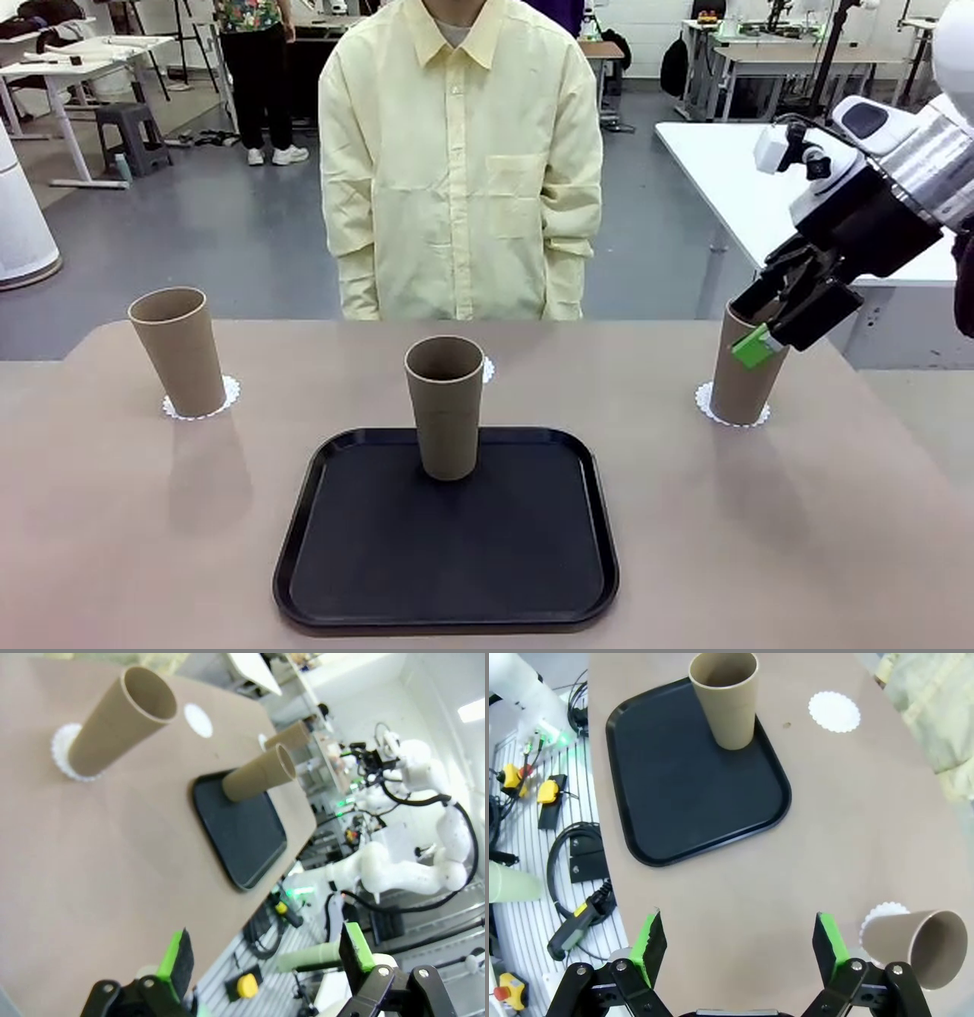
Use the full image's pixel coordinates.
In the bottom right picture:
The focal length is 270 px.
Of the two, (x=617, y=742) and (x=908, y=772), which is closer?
(x=908, y=772)

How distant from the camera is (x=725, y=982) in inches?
14.39

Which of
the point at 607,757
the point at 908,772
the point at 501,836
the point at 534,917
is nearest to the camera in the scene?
the point at 908,772

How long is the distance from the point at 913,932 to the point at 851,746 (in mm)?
325

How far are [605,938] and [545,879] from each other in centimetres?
22.9

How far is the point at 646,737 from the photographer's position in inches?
17.91

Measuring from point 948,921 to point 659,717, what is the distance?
545 millimetres

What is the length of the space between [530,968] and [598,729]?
0.621m

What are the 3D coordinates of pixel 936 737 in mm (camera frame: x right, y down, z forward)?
(465, -246, 469)

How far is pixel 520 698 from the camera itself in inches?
18.19

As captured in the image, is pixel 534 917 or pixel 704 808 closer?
pixel 704 808

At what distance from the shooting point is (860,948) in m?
0.356

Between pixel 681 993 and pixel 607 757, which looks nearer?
pixel 681 993

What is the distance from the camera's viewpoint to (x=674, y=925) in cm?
38.7

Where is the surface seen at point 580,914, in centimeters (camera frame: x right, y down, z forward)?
(-32.0, 14.7, 50.4)

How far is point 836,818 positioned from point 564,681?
145.6 cm

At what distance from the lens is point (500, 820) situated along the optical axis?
1.906 feet

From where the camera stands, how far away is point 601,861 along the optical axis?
0.556m

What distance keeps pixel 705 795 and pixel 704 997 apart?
308 millimetres

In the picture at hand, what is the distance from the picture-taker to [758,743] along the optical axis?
0.430m

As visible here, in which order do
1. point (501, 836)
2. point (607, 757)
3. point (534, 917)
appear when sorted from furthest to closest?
point (501, 836) → point (534, 917) → point (607, 757)

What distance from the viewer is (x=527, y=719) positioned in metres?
0.537

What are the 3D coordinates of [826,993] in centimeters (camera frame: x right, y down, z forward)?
(3.0, 4.7, 7.5)
